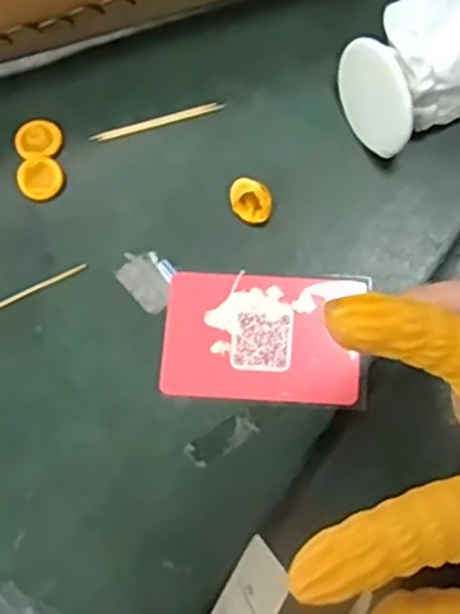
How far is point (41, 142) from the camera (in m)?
0.354
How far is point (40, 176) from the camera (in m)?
0.348
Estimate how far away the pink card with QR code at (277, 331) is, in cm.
33.1
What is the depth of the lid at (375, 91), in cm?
33.6
